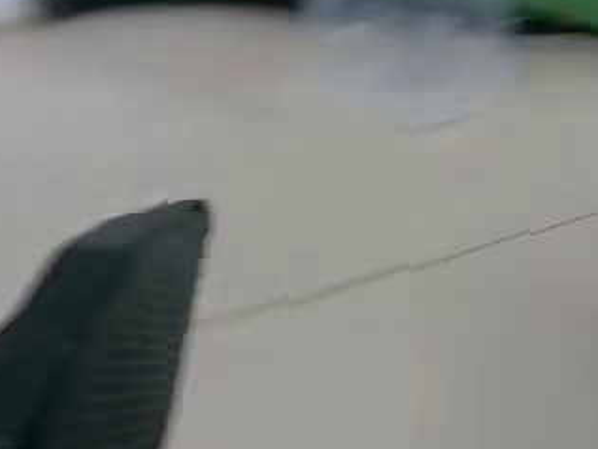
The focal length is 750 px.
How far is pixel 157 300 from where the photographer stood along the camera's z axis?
0.277 ft

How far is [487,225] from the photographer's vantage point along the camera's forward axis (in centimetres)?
28.0

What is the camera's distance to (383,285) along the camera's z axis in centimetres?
26.0

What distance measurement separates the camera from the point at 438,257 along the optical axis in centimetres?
26.8

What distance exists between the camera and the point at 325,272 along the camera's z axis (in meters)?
0.270

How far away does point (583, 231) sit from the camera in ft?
0.879

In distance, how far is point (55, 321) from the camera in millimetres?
68

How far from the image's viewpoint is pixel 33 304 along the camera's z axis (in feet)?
0.232

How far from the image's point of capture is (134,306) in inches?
3.01
